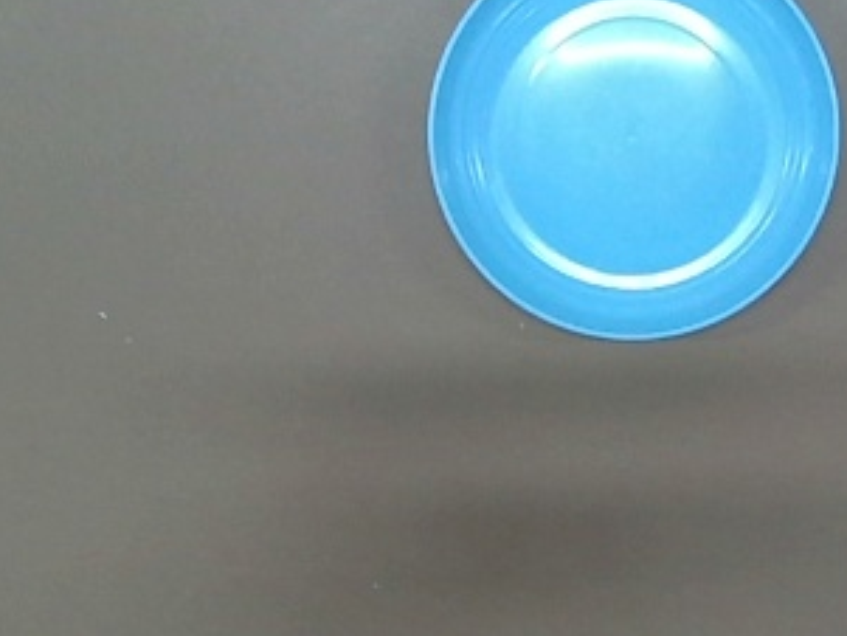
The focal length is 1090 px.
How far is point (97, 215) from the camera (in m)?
0.559
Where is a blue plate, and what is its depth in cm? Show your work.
Location: (634, 97)
Edges: (431, 133), (837, 133)
Apparent size = 837 - 431 = 406 px
Real size: about 19.6 cm
Depth = focal length * real size / apparent size = 1090 * 19.6 / 406 = 52.6 cm
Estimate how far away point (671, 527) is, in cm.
57.8
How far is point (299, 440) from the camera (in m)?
0.574
